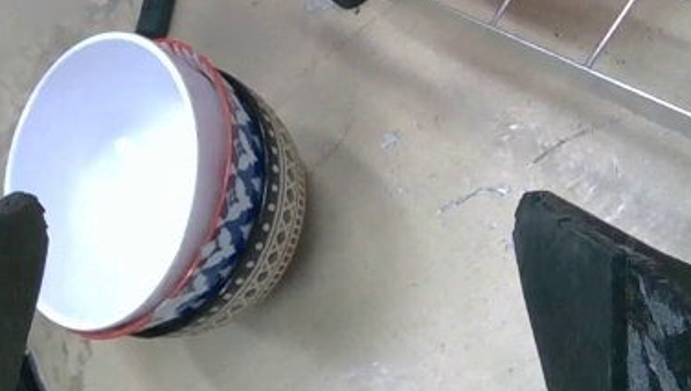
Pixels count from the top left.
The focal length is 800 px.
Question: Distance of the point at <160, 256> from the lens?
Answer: 26.6 cm

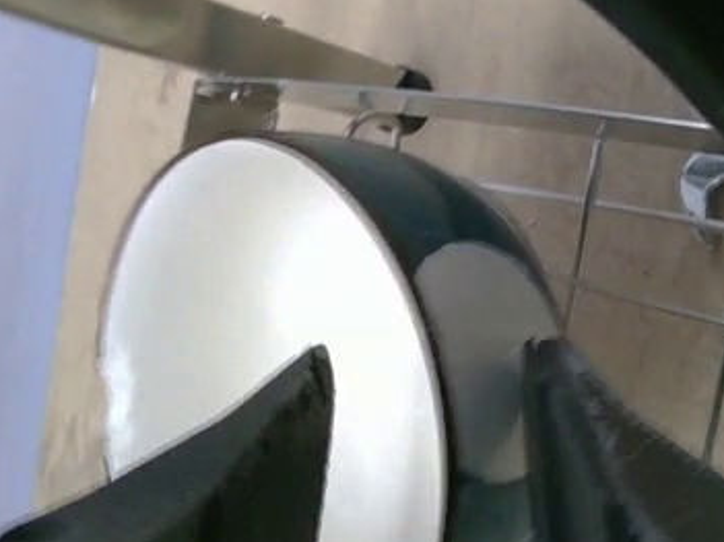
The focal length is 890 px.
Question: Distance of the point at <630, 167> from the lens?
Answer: 24.3 cm

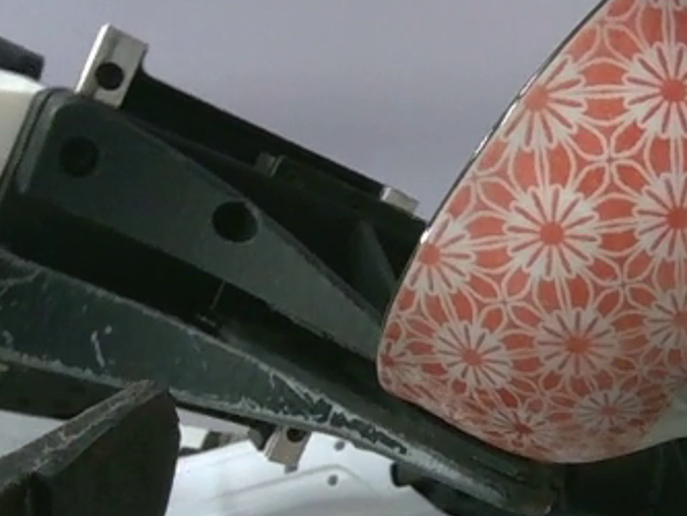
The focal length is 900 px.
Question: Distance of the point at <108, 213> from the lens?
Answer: 18.8 cm

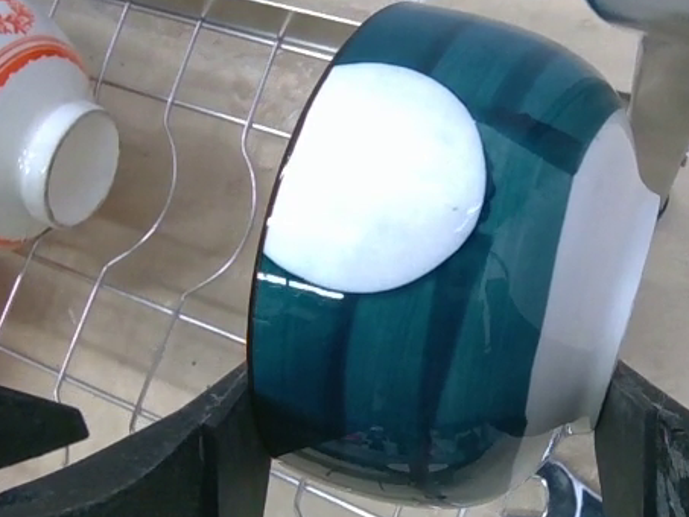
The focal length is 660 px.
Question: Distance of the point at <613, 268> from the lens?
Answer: 11.4 cm

